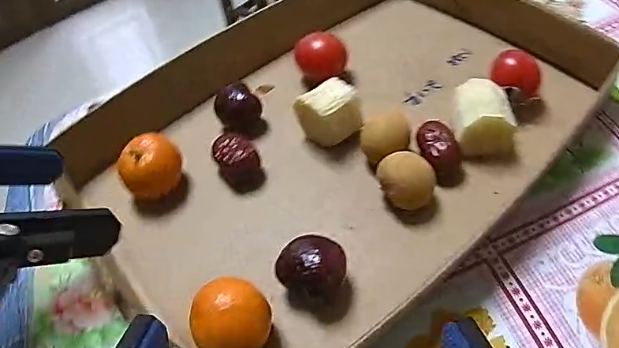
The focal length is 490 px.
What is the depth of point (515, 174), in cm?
23.7
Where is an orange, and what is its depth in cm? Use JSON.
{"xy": [229, 316], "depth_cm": 17.7}
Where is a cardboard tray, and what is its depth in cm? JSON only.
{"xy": [417, 24], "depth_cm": 33.8}
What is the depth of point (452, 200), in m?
0.23
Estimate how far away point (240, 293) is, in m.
0.18
